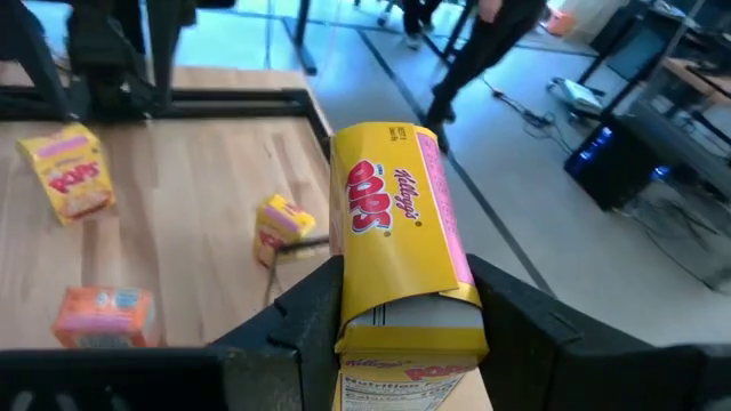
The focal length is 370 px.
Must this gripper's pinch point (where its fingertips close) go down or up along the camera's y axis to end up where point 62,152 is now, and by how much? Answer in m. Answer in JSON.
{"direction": "up", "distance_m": 0.085}

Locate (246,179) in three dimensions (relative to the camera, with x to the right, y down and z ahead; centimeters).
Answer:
(-22.8, -4.8, 66.9)

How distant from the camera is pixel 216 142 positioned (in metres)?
0.708

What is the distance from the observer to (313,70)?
2.641 meters

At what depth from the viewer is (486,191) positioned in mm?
2349

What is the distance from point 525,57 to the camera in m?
4.213

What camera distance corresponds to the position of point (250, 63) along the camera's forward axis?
8.166 feet

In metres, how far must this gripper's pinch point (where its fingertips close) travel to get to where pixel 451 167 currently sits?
2.374

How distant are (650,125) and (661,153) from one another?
330 mm

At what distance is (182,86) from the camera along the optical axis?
0.776m

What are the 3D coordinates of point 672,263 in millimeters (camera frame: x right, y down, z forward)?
(1983, 378, 2431)

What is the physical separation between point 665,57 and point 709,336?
70.84 inches

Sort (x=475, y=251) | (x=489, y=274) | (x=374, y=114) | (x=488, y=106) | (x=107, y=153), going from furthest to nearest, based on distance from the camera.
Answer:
(x=488, y=106) > (x=374, y=114) > (x=475, y=251) > (x=107, y=153) > (x=489, y=274)

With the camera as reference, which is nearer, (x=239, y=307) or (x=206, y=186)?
(x=239, y=307)

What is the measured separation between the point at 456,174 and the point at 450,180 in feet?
0.310

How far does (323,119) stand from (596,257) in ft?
6.872

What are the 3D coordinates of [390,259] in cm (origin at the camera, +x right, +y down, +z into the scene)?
(0.4, 1.2, 8.6)

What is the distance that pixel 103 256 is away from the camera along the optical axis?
505mm

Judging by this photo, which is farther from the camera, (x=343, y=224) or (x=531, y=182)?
(x=531, y=182)

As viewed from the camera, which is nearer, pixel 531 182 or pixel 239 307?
pixel 239 307

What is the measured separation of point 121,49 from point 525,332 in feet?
2.341

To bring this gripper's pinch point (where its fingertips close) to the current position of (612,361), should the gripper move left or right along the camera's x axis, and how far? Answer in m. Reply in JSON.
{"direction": "right", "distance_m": 0.020}

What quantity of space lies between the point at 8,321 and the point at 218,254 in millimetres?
239

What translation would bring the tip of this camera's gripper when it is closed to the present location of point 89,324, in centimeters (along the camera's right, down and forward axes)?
(-27.4, 9.2, 23.2)

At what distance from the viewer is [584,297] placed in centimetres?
197.9

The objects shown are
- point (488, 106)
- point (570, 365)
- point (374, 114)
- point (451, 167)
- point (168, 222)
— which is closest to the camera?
point (570, 365)

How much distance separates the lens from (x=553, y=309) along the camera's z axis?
6.9cm
